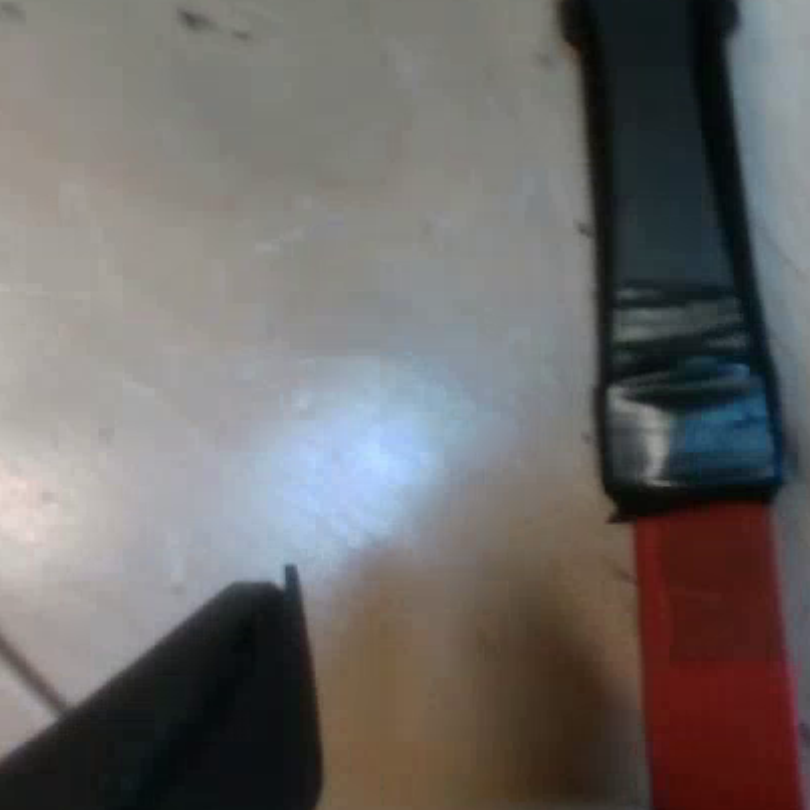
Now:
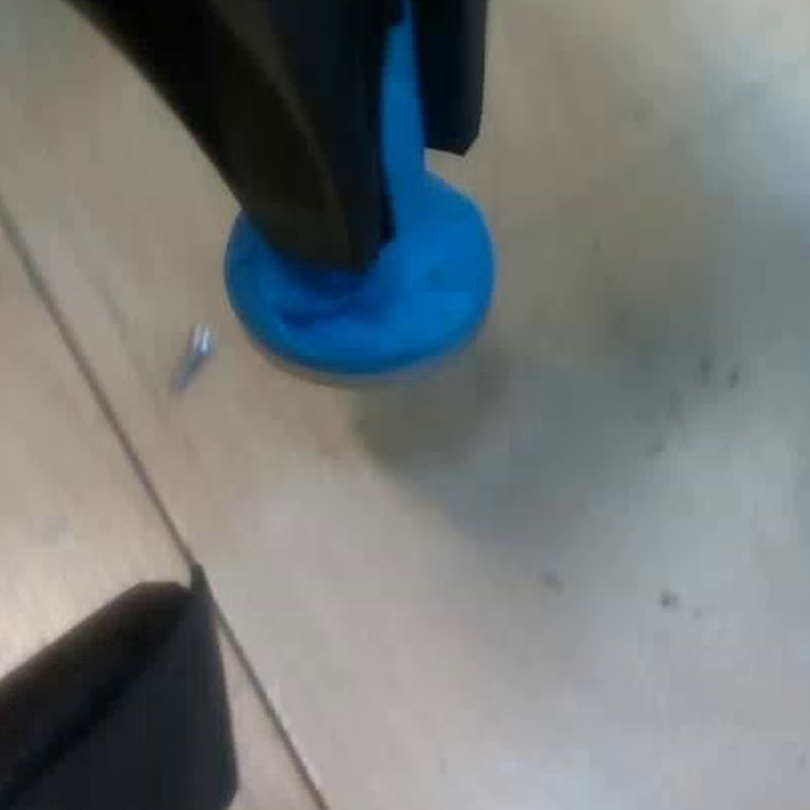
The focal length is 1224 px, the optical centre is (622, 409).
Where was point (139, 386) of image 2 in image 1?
out of view
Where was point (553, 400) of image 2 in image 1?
out of view
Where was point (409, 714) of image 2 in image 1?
out of view
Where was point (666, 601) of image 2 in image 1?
[168, 29]
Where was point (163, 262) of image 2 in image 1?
out of view
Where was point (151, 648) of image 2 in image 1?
on the gripper
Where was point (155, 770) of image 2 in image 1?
on the gripper
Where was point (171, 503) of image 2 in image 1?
out of view
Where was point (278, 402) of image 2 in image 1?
out of view
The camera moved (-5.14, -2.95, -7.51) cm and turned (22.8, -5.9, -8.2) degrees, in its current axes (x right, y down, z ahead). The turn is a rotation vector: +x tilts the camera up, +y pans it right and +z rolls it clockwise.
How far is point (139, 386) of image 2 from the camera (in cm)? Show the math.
Same point in image 1: out of view, so can't triangulate
Estimated depth ≈ 27.4 cm
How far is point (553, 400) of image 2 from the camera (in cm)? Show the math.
Same point in image 1: out of view, so can't triangulate
Estimated depth ≈ 28.1 cm
